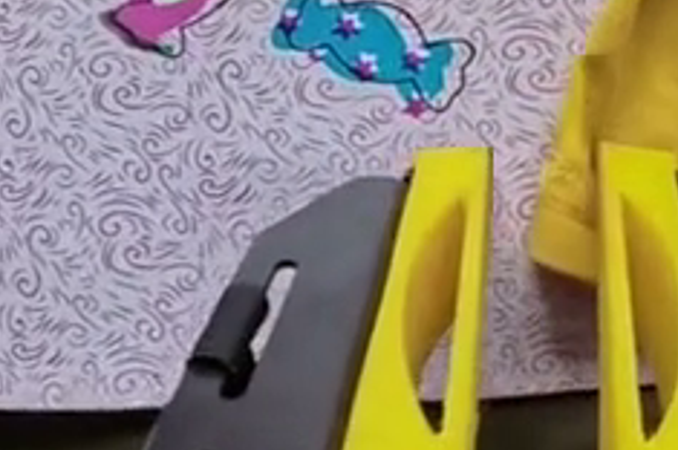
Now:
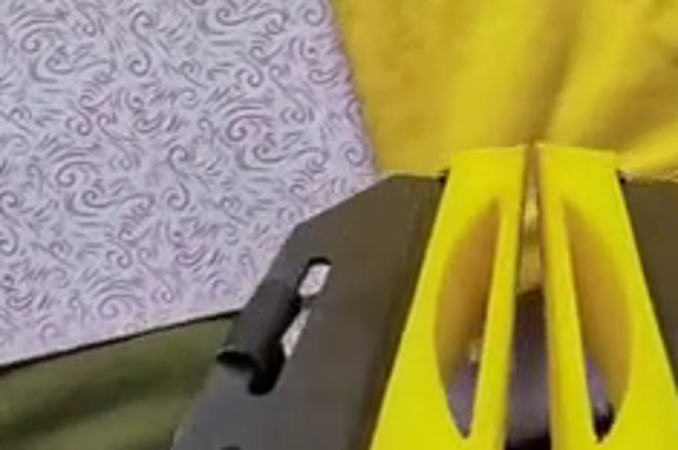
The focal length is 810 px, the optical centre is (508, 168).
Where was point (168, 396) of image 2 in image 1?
out of view
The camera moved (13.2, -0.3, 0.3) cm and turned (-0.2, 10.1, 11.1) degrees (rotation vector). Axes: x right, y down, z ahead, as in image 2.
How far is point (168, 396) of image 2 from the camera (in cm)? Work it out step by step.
Same point in image 1: out of view, so can't triangulate
Estimated depth ~ 19.5 cm
